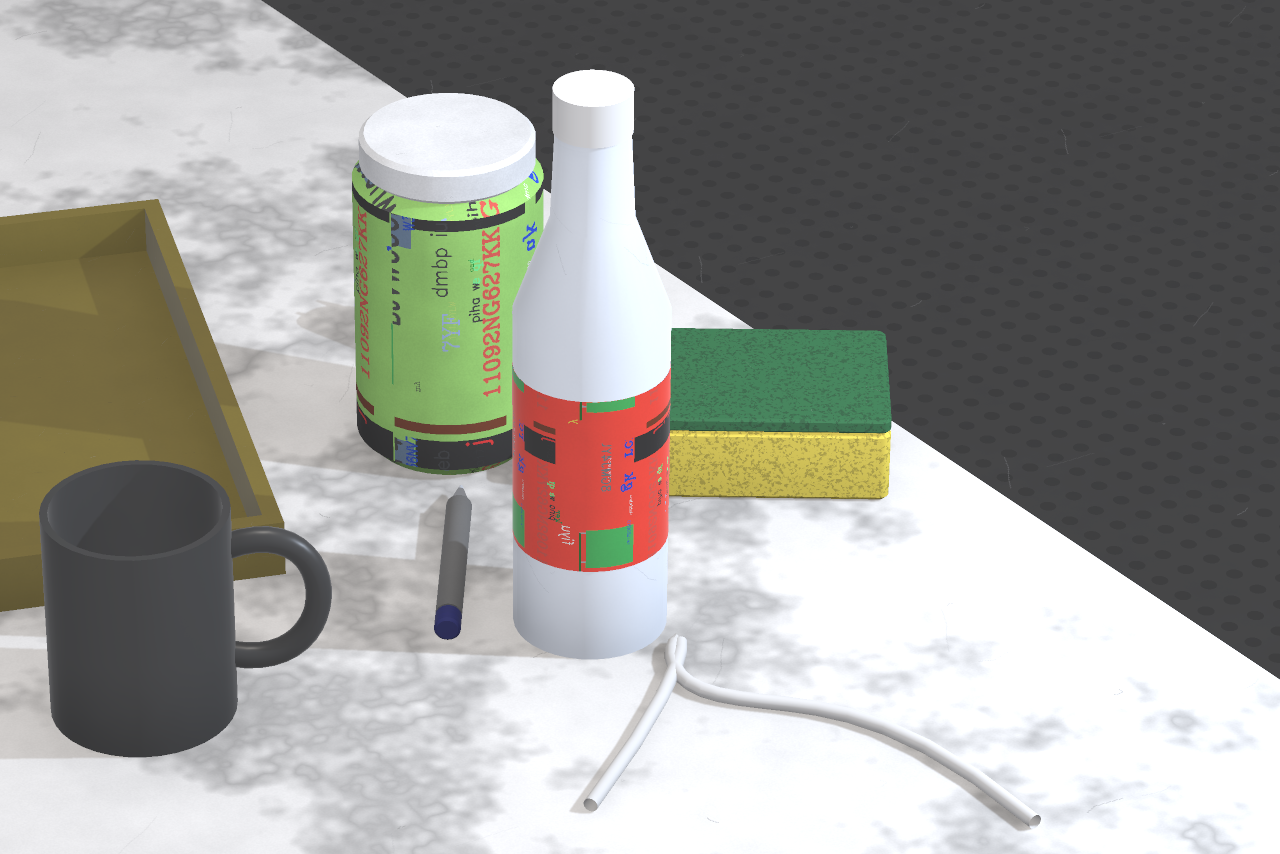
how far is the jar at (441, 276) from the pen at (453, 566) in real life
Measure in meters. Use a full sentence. The pen at (453, 566) and the jar at (441, 276) are 0.12 metres apart.
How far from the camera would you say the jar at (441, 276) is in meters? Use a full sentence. The camera is separated from the jar at (441, 276) by 2.00 metres.
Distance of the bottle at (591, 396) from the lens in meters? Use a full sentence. Relative to the camera, the bottle at (591, 396) sits at a depth of 1.88 metres.
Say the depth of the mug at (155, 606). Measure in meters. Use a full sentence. Measured from the camera, the mug at (155, 606) is 1.85 metres away.
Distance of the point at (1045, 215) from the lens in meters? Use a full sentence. The depth of the point at (1045, 215) is 3.52 metres.
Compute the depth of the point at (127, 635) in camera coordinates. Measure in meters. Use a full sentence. The point at (127, 635) appears at a camera distance of 1.85 metres.
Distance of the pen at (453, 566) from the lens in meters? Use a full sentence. From the lens, the pen at (453, 566) is about 1.98 metres away.
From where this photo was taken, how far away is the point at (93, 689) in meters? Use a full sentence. The point at (93, 689) is at a depth of 1.87 metres.
